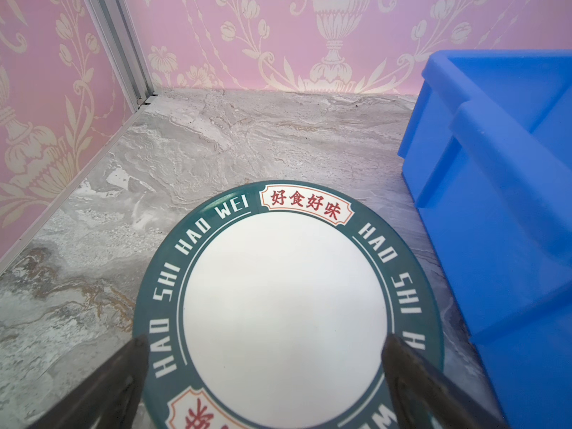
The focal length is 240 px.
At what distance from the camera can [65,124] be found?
27.9 centimetres

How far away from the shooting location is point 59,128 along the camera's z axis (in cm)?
27.2

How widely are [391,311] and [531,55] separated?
0.198 m

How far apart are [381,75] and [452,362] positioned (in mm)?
370

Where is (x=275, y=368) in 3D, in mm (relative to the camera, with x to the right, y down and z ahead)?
(-7, 83, 141)

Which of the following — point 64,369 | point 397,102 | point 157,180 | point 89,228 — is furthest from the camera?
point 397,102

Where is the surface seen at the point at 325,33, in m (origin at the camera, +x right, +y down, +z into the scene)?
(0.054, -0.243, 0.348)

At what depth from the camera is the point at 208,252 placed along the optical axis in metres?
0.180

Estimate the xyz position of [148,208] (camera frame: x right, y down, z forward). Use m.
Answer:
(-0.127, -0.005, 0.211)

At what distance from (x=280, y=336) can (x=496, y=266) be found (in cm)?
12.0

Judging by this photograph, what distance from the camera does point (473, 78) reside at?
19.6cm

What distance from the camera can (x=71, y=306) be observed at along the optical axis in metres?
0.154

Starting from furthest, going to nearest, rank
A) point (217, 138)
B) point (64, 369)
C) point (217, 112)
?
point (217, 112), point (217, 138), point (64, 369)

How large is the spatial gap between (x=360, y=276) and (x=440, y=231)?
0.064 metres

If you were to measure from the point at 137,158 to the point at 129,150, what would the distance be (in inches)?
0.78

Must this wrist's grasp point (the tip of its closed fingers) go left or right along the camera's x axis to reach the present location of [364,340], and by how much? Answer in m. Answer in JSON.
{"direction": "right", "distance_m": 0.056}

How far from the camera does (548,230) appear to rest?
9.3cm

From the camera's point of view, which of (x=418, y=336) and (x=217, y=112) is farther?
(x=217, y=112)

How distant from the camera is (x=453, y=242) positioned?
0.545 feet

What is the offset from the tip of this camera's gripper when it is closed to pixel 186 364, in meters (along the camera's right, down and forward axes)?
(-0.048, 0.031, 0.040)

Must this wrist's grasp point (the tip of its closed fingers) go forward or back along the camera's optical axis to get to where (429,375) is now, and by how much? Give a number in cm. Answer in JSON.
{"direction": "back", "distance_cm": 2.0}

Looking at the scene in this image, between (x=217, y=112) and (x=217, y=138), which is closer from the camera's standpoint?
(x=217, y=138)

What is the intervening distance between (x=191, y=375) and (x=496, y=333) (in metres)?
0.160

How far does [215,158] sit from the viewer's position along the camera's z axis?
0.260m

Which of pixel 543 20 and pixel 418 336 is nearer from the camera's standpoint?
pixel 418 336

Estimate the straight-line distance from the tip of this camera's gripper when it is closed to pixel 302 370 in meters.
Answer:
0.060

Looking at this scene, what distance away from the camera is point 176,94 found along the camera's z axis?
0.353 metres
